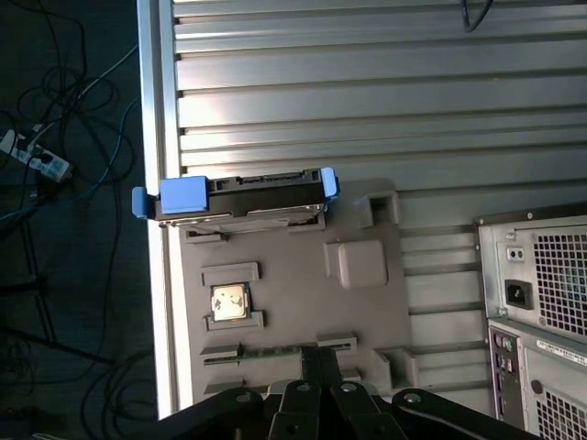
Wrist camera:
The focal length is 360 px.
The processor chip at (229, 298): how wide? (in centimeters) 3.5 cm
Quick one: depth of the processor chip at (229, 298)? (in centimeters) 34.4 cm
